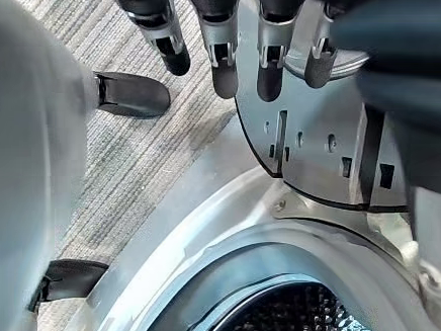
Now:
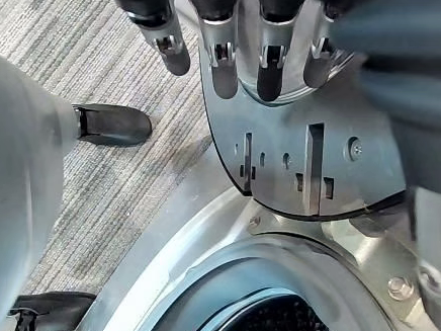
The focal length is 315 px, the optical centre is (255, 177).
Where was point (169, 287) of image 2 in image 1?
[184, 265]
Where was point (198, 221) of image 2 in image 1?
[216, 200]
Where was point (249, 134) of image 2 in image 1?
[284, 111]
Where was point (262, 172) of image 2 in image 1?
[298, 154]
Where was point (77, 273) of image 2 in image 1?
[90, 243]
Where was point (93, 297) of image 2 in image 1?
[105, 266]
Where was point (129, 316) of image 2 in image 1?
[143, 290]
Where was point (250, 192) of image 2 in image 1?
[280, 174]
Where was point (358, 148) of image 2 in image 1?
hidden
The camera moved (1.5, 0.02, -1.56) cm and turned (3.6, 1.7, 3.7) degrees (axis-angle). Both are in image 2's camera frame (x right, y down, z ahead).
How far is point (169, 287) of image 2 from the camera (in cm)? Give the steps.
Same point in image 1: (184, 265)
Lens distortion: small
Corrected for the turn = (184, 265) rotated by (-3.6, -1.7, -3.7) degrees = (179, 292)
Parallax in x = 179 − 169 = 10 px
Pixels from centre = 179 − 255 = -76 px
Depth = (focal length × move right − pixels from centre × move ahead) / parallax = (315 × 1.5 − (-76) × (-1.56)) / 10 = (472.5 − 118.56) / 10 = 353.94 / 10 = 35.4 cm
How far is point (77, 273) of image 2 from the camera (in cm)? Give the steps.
Same point in image 1: (90, 243)
Lens distortion: small
Corrected for the turn = (90, 243) rotated by (-3.6, -1.7, -3.7) degrees = (80, 276)
Parallax in x = 80 − 77 = 3 px, too small to triangulate
Estimated depth ≈ 57.5 cm
